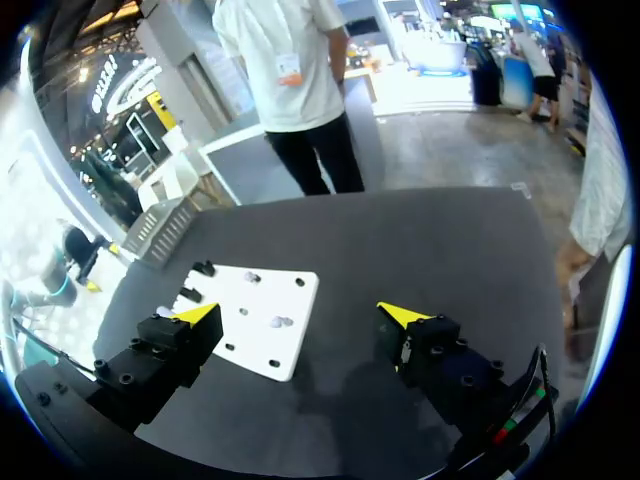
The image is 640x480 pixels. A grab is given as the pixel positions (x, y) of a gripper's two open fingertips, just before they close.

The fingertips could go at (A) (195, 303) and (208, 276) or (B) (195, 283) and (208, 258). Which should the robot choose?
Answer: B

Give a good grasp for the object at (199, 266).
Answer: [[200, 282], [212, 260]]

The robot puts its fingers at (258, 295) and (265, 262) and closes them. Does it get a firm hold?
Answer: No

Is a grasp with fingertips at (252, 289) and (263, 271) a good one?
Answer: No

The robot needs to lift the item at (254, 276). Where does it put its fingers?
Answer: [[247, 287], [258, 269]]

